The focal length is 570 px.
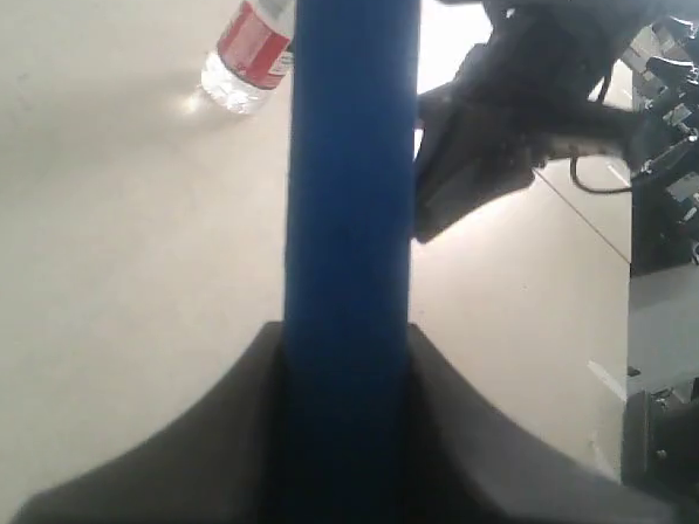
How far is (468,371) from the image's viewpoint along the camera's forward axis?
1.636ft

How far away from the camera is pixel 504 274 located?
629mm

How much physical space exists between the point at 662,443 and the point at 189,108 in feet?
1.726

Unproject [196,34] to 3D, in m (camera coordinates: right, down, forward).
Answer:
(-0.147, -0.218, 0.545)

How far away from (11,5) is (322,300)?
0.453m

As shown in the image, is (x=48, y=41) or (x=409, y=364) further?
(x=48, y=41)

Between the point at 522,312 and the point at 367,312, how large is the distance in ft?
1.762

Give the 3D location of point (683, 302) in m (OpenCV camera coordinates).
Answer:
(0.749, 0.090, 1.313)

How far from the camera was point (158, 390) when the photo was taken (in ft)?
1.073

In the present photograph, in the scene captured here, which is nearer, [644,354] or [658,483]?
[658,483]

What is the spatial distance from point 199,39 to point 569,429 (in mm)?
500

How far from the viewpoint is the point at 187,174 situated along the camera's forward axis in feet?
1.424

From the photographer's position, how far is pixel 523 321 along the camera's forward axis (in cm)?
59.8

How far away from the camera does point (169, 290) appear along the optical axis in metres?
0.367

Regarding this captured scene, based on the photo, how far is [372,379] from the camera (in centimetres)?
10.0

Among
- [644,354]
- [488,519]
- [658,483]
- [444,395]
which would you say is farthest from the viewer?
[644,354]

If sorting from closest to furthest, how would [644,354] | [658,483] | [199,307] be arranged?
[199,307] → [658,483] → [644,354]

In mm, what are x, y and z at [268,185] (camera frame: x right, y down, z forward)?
(-68, -65, 482)

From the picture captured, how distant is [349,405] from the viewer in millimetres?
100

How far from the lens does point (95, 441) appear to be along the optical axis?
0.964 feet

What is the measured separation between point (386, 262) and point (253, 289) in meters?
0.317

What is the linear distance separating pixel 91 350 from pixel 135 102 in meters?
0.215

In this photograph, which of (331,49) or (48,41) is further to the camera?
(48,41)
